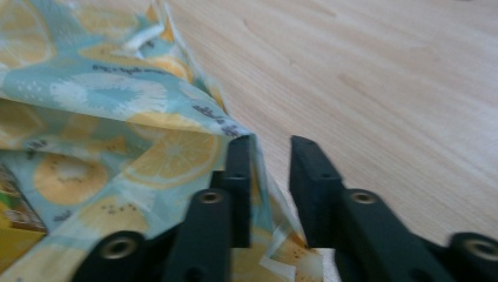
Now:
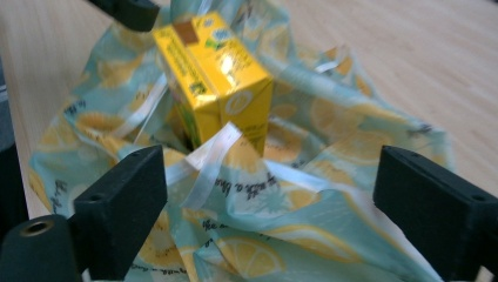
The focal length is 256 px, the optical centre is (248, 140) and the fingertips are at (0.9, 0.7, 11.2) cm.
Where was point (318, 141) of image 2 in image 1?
[118, 160]
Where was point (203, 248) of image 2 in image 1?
out of view
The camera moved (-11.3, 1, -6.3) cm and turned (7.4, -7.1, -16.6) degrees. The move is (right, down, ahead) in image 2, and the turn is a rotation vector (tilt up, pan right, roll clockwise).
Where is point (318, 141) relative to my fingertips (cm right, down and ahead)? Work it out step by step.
In image 1: (118, 160)
Lens distortion: small
Without the rotation = (118, 160) rotated by (-7.4, 7.1, 16.6) degrees = (150, 159)
Disparity in x = 150 − 318 = -168 px
Pixels from centre = 150 − 248 = -98 px
Depth = (focal length × move right − pixels from centre × move ahead) / disparity = (256 × (-11.3) − (-98) × (-6.3)) / (-168) = (-2892.8 − 617.4) / (-168) = -3510.2 / (-168) = 20.9 cm
Right of the camera = (x − centre x) × depth / focal length = (318 − 248) × 20.9 / 256 = 5.7 cm
Down from the camera = (y − centre y) × depth / focal length = (141 − 140) × 20.9 / 256 = 0.1 cm
Offset = (right, down, depth) − fingertips = (5.7, 0.1, 20.9) − (0.9, 0.7, 11.2) = (4.8, -0.6, 9.7) cm
Would closing now pinch that exact spot? no
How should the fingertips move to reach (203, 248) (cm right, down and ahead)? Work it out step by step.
In image 1: out of view, so can't triangulate
Depth ≈ 13.2 cm
Right of the camera = (x − centre x) × depth / focal length = (203 − 248) × 13.2 / 256 = -2.3 cm
Down from the camera = (y − centre y) × depth / focal length = (248 − 140) × 13.2 / 256 = 5.6 cm
Offset = (right, down, depth) − fingertips = (-2.3, 5.6, 13.2) − (0.9, 0.7, 11.2) = (-3.2, 4.9, 2.0) cm
Would closing now pinch that exact spot? no
